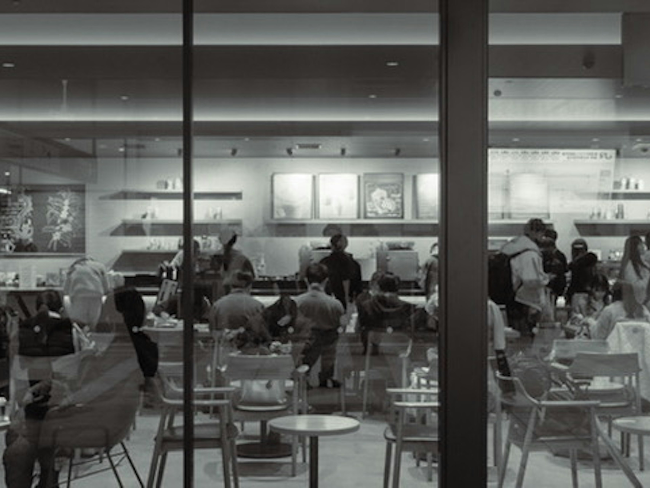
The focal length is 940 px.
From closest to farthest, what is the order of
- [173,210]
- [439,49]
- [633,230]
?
[439,49] → [173,210] → [633,230]

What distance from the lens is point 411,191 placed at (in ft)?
17.1

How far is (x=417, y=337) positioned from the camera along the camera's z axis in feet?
17.4

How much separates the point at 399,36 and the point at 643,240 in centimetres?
197

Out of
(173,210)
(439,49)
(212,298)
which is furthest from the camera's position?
(212,298)

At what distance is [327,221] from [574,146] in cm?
168

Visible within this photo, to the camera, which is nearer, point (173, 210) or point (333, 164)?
point (173, 210)

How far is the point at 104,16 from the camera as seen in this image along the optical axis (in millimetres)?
5633

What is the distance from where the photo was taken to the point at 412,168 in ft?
17.7

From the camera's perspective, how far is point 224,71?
5827mm

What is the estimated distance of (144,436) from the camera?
4.73 m

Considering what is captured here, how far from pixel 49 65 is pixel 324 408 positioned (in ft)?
9.27

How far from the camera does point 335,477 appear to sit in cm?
506

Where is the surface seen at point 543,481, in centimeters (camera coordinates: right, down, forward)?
(114, 123, 488)

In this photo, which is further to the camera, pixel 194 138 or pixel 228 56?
pixel 228 56

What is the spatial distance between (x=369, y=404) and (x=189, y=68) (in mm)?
2817

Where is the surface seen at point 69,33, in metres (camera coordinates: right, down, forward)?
(-1.62, -1.33, 5.91)

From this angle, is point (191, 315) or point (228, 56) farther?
point (228, 56)

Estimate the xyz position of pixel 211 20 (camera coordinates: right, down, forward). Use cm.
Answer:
(-68, -135, 563)

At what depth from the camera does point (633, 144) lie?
19.7ft

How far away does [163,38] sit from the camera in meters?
5.78

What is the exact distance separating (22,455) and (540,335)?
275 cm

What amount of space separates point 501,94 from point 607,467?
2.18 m
